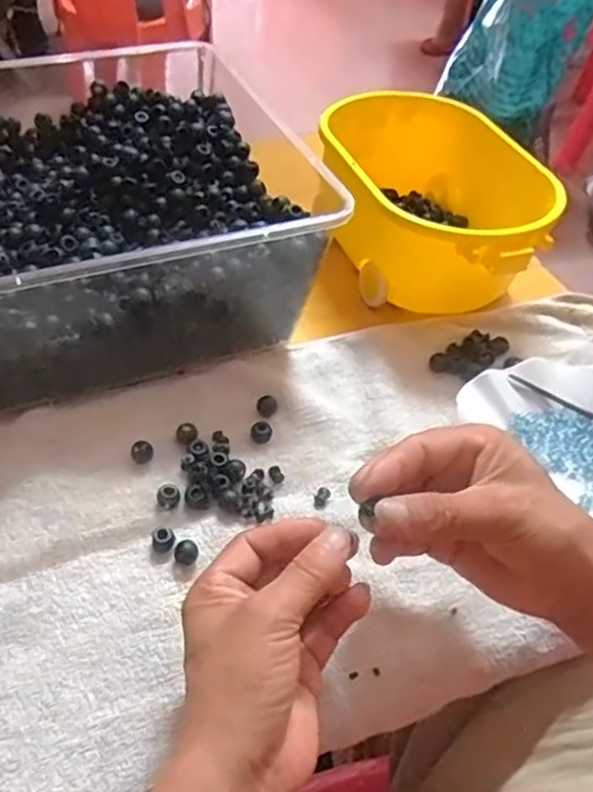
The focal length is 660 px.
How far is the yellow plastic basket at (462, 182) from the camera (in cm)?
60.1
